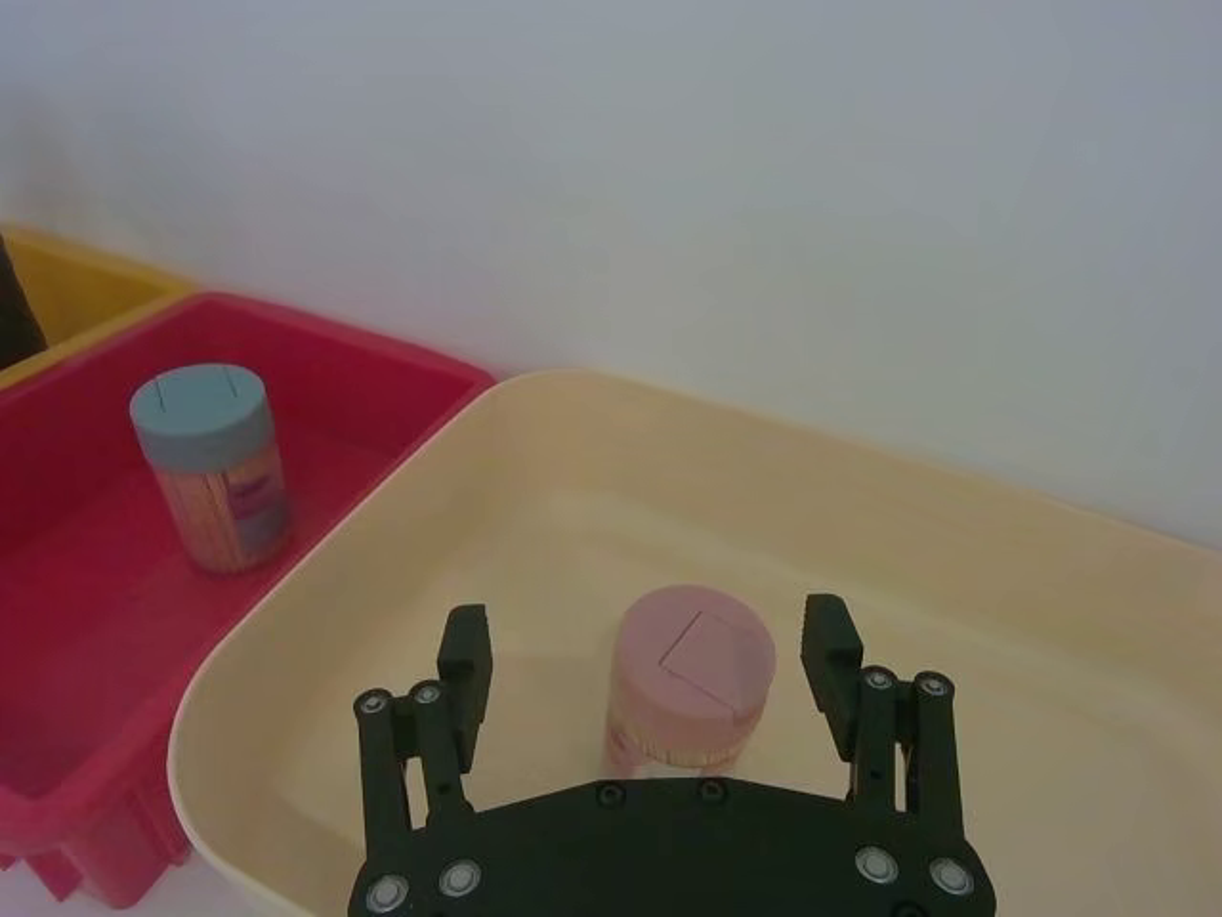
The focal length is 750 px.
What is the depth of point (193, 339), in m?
0.379
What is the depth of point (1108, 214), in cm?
24.5
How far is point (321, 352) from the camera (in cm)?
37.1
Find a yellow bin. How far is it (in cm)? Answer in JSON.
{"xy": [86, 295], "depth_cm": 40.9}
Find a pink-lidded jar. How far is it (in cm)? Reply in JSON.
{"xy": [694, 669], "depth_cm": 21.8}
